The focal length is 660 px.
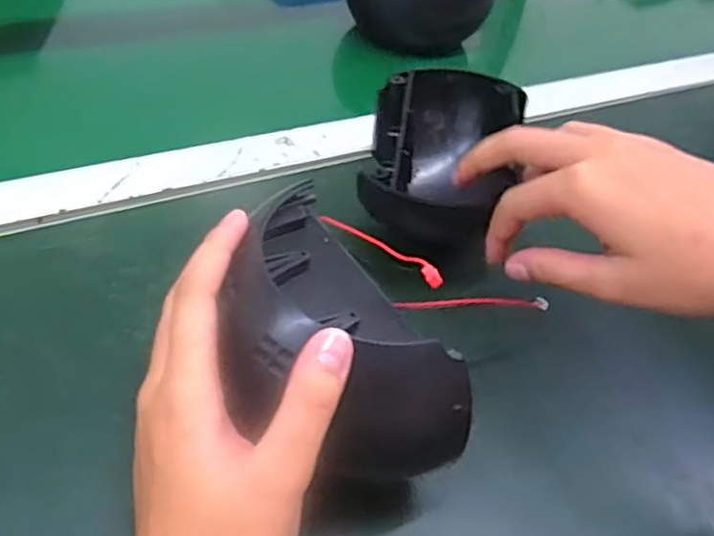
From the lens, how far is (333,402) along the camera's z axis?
0.22 m

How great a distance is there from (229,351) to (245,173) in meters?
0.20

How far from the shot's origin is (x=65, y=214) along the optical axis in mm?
375

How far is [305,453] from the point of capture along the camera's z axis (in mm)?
217

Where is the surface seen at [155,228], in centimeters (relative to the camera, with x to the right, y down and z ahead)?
(-12.1, -2.4, 37.7)

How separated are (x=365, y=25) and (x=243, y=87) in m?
0.37

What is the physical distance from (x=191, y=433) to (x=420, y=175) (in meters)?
0.26

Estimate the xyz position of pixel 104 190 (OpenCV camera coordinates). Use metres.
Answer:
(-0.158, -0.049, 0.390)

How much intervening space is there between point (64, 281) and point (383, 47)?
0.39 m

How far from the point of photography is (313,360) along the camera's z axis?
0.727 ft

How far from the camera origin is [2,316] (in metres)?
0.32

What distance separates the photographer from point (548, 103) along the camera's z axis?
805 millimetres

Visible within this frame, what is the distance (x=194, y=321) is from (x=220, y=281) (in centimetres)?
2.0

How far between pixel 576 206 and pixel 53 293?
0.26 m

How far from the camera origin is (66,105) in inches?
31.66

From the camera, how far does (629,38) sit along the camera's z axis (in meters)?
1.38

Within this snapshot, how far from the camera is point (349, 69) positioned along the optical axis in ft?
2.06

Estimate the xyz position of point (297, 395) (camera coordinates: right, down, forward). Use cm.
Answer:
(-2.1, 4.1, 21.8)
